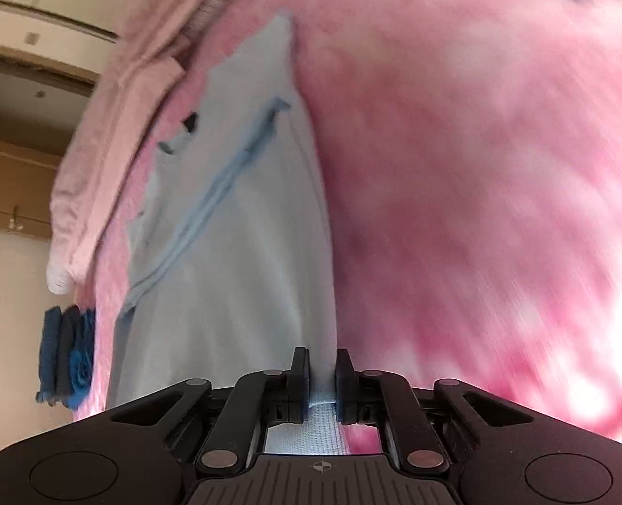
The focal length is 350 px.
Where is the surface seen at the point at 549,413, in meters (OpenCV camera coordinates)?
(0.106, 0.070, 0.115)

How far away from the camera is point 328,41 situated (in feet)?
1.028

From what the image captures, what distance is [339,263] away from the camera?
0.736 feet

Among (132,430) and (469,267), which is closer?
(132,430)

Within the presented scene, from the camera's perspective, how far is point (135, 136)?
0.725 meters

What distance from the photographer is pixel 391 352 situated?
186 millimetres

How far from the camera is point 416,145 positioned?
20.6 centimetres

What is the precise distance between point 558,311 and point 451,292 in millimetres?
58

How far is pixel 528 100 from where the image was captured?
152mm

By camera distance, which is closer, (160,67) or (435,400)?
(435,400)

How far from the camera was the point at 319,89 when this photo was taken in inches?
11.80

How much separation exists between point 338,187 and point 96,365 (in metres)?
0.846

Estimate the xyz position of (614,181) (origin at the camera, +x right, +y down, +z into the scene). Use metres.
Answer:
(0.139, -0.036, 0.113)

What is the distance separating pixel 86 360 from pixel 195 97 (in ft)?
2.375

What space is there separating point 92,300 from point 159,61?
2.438 ft

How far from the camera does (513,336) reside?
0.453 feet

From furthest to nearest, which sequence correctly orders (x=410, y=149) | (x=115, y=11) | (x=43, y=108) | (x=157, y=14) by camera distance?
(x=43, y=108), (x=115, y=11), (x=157, y=14), (x=410, y=149)

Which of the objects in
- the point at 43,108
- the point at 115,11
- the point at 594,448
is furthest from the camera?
the point at 43,108

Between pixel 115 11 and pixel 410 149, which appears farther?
pixel 115 11

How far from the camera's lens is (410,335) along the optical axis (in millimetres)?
180

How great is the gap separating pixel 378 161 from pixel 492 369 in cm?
15.0

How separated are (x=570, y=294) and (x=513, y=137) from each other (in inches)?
3.47

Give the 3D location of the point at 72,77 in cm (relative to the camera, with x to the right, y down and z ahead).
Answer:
(-252.2, -189.6, 269.4)
